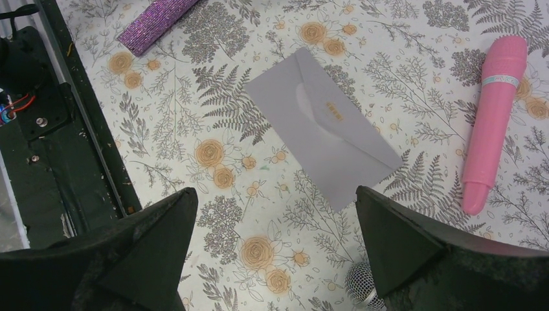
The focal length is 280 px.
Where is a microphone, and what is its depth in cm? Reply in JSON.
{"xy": [504, 67], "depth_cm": 34.2}
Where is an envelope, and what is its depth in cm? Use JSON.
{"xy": [346, 157], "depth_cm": 36.8}
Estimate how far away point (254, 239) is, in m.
0.35
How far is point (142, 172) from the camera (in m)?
0.39
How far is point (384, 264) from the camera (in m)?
0.11
